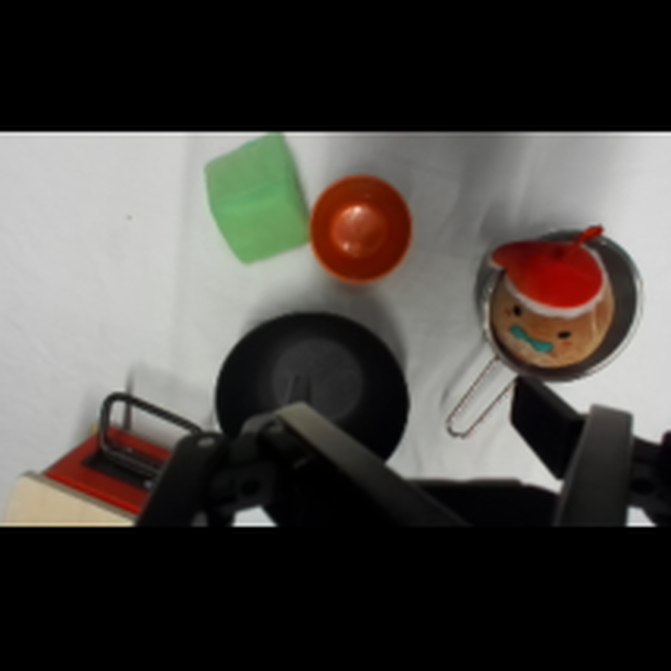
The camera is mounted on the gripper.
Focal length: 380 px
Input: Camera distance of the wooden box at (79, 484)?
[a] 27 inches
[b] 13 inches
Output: [b]
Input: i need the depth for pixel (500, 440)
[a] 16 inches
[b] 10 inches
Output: [a]
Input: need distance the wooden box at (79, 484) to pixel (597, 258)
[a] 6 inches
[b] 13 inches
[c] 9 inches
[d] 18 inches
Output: [d]
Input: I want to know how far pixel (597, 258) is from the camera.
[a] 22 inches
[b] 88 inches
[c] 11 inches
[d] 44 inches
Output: [c]
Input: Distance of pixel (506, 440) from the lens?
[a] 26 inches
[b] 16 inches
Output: [b]
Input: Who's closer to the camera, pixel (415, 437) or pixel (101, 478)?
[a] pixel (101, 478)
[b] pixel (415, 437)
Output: [a]
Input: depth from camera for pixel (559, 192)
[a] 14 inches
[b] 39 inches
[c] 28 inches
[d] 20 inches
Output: [a]
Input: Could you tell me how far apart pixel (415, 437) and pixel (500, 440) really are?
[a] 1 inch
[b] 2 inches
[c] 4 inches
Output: [c]
